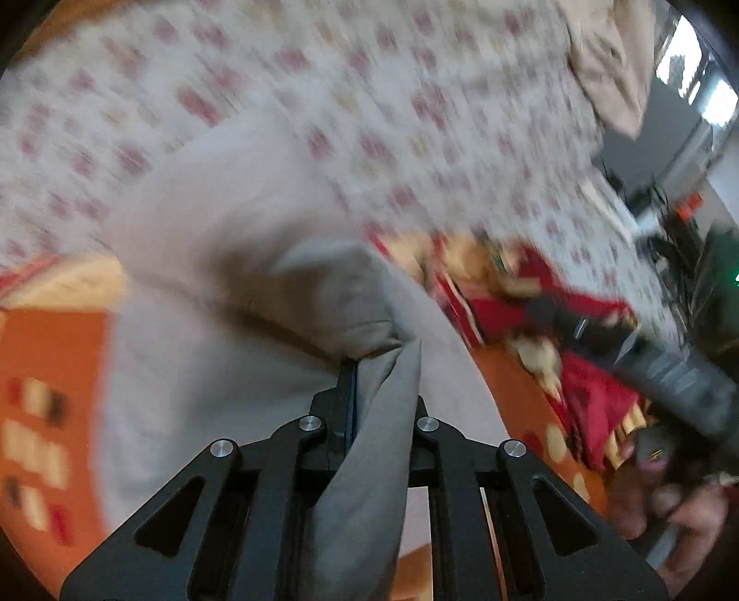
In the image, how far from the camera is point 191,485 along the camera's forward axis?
48mm

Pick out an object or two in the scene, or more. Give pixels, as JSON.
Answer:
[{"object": "flowered bedspread", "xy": [369, 116]}, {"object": "beige garment", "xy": [222, 287]}]

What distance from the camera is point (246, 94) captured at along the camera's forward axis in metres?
0.213
